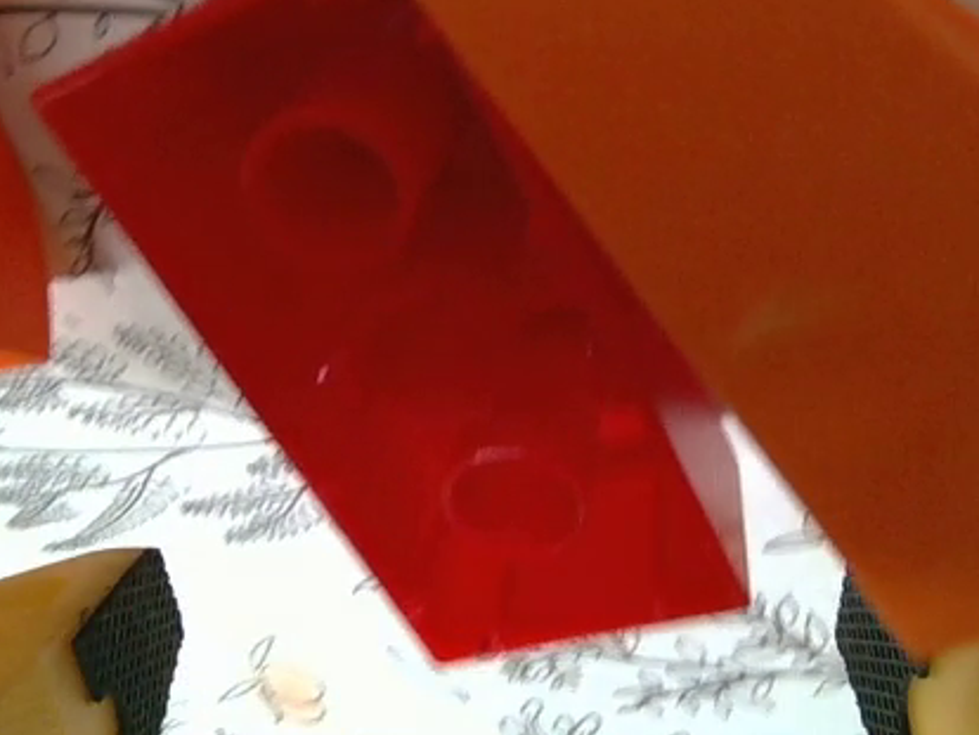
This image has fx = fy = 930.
### After rotating the picture a whole turn, is the red brick at (x=422, y=379) on the left or right of the orange wedge?
left

### If the arm adds an item to the left end of the row formed by the orange wedge and the red brick at (x=422, y=379), which one does it go next to, the orange wedge or the red brick at (x=422, y=379)?
the red brick

